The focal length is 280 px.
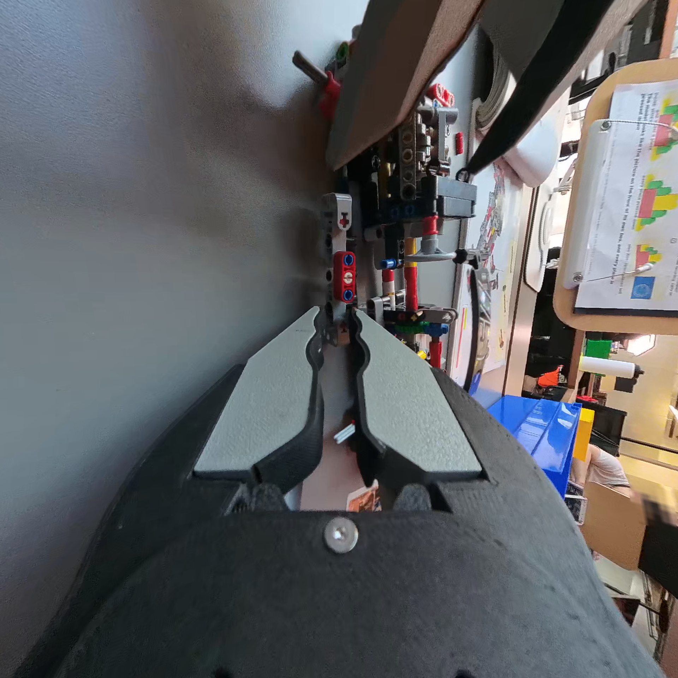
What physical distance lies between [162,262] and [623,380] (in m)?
5.484

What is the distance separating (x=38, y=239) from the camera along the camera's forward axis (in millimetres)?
75

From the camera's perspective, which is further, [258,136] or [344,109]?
[258,136]

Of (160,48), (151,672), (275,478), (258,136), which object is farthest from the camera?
(258,136)

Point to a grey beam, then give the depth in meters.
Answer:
(335, 235), 0.130 meters

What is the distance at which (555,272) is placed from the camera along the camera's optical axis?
4.868ft

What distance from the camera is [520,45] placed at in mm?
119

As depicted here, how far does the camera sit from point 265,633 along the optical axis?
3.9 cm

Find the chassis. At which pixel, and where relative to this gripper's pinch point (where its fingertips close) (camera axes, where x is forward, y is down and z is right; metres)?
(414,220), offset (-0.017, -0.043, 0.037)

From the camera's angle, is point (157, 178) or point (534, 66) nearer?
point (157, 178)

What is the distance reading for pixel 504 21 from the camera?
120 millimetres

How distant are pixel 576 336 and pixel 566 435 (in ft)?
4.448

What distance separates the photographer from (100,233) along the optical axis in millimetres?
84

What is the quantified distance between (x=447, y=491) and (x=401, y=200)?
0.408 feet

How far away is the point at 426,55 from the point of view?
0.071 metres

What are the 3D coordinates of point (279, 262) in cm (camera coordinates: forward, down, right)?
(13.0, -3.5, -2.7)

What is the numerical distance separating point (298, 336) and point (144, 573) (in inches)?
3.02

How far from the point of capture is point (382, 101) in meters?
0.080

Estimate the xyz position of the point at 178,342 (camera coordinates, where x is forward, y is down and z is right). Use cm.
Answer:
(10.4, 0.1, -5.8)
